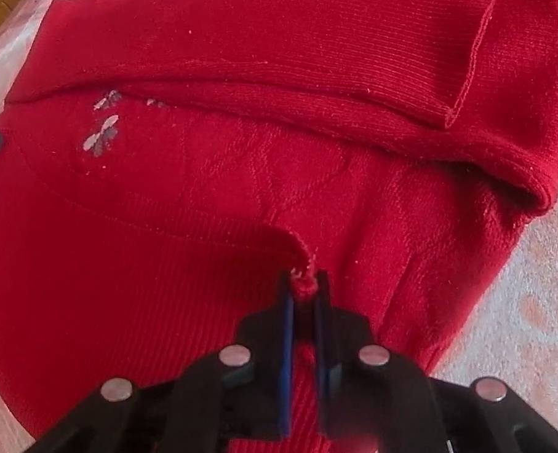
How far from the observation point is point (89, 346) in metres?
0.160

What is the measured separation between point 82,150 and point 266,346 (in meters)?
0.199

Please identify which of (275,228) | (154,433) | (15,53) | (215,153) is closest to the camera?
(154,433)

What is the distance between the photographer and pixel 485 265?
120 mm

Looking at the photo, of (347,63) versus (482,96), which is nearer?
(482,96)

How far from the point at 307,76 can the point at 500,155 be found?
0.093 m

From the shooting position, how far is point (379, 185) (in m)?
0.146

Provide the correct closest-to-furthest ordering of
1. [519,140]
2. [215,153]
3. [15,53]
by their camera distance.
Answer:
[519,140] < [215,153] < [15,53]

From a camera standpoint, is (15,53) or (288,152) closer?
(288,152)

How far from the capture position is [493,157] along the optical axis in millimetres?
113

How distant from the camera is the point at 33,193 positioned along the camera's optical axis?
22.0cm

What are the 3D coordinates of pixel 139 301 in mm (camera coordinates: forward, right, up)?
(162, -64, -35)

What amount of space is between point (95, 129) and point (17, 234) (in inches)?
3.53

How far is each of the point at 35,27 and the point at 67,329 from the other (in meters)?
0.447

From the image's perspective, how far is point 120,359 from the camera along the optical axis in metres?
0.152

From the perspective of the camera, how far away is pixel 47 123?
257mm

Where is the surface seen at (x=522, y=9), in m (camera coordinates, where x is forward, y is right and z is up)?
(0.127, 0.113, 0.099)

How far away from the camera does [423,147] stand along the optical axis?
13.2 cm

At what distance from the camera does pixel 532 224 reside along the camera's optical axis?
0.396ft

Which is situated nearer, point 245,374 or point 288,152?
point 245,374

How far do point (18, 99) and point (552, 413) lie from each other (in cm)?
45.4

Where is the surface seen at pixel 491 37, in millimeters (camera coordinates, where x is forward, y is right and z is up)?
(133, 95, 83)

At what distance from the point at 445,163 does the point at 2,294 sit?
0.265 m
